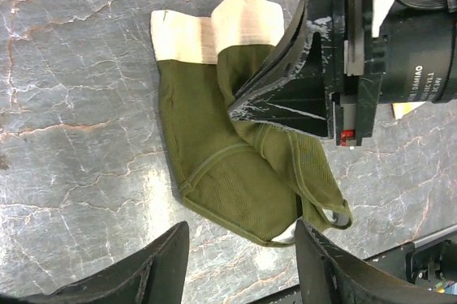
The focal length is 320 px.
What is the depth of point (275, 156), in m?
0.30
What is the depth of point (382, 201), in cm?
44.1
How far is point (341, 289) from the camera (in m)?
0.08
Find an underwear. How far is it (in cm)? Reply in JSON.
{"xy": [216, 168], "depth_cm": 29.3}
